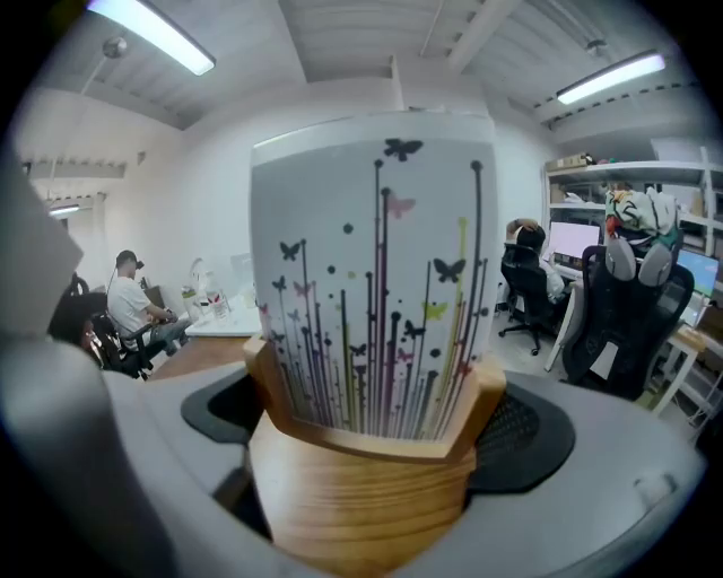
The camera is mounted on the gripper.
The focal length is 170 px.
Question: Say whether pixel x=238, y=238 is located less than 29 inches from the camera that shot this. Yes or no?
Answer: no

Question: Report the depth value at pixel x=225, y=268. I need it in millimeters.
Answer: About 1585 millimeters.

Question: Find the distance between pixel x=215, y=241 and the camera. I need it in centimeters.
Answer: Its depth is about 149.3 centimeters.

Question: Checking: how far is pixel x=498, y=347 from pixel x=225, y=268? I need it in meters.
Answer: The distance is about 2.913 meters.

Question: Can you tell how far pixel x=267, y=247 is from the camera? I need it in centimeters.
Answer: Close to 7.6 centimeters.

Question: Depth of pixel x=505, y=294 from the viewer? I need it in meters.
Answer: Roughly 1.830 meters from the viewpoint.

